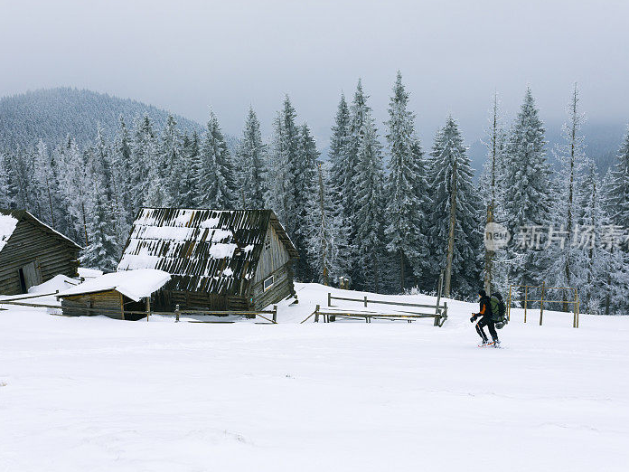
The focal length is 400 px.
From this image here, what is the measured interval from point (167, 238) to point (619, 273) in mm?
39715

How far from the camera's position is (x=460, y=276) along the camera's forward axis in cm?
4272

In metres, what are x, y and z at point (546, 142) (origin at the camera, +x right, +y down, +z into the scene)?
(22.58, -9.11, 38.87)

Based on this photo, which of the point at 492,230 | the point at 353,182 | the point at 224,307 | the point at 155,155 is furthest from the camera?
the point at 155,155

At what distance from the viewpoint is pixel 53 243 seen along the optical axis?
31335mm

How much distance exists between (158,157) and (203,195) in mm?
14685

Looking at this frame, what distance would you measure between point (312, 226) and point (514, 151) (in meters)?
21.6

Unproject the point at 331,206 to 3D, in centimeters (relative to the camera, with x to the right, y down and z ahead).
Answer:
(174, -304, 4182)

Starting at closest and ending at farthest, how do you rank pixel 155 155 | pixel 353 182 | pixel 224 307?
pixel 224 307
pixel 353 182
pixel 155 155

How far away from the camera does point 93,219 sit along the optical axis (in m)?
47.0

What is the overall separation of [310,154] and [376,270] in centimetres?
1550

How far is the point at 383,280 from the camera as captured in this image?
149 feet

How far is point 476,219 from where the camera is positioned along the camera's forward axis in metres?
44.6

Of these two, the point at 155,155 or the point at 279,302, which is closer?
the point at 279,302

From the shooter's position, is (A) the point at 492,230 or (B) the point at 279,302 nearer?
(B) the point at 279,302

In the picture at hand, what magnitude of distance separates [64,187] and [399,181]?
207ft

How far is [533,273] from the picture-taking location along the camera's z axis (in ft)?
129

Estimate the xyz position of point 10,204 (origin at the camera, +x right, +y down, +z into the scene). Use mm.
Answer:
(-52932, -5427, 71414)

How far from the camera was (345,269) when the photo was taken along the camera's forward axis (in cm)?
4403

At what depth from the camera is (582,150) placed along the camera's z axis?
32.6m

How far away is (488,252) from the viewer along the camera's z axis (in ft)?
121

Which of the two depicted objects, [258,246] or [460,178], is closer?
[258,246]

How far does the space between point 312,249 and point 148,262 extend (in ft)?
62.2
